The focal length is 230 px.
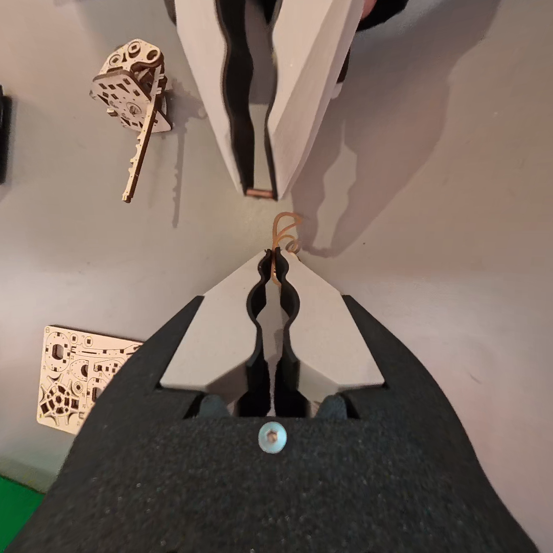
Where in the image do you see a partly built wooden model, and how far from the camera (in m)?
(131, 90), 0.156 m

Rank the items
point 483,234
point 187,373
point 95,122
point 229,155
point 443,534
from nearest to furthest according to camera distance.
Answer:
point 443,534 < point 187,373 < point 229,155 < point 483,234 < point 95,122

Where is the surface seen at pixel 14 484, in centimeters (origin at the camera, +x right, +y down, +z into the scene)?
(-25.2, 19.9, 22.3)

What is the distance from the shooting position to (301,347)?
0.245 feet

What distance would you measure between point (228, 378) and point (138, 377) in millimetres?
25

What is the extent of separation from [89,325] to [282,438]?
23.0 centimetres

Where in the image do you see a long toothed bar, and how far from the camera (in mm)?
(140, 155), 159 mm

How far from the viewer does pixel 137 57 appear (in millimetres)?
149

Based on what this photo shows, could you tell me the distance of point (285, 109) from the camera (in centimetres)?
7.9

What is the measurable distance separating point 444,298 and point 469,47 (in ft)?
0.505

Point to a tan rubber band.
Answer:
(283, 228)

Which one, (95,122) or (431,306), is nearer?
(431,306)

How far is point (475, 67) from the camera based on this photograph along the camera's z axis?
141mm

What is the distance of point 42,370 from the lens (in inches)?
8.46

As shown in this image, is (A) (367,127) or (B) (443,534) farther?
(A) (367,127)

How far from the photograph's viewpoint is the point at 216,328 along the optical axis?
81 mm

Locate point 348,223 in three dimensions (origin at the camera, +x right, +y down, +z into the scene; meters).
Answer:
(0.049, -0.036, 0.158)

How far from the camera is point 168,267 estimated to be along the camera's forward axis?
0.190 meters

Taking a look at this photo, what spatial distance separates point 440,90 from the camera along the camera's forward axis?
5.71 inches

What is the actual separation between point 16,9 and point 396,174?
39.8cm
